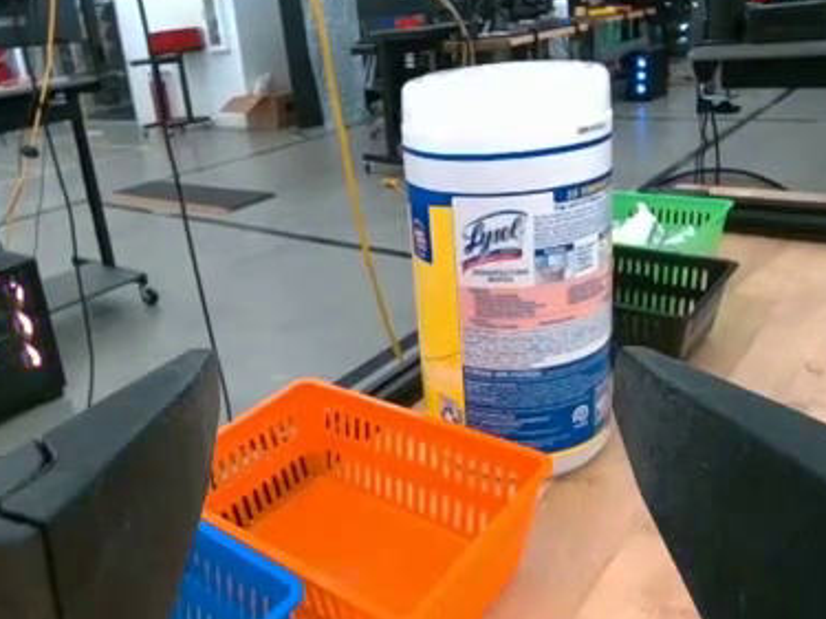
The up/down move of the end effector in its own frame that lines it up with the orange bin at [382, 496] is 7.7 in down.
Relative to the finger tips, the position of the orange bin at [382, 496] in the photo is lower.
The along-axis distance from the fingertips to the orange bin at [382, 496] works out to 8.4 in.
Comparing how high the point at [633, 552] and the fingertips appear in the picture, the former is lower.
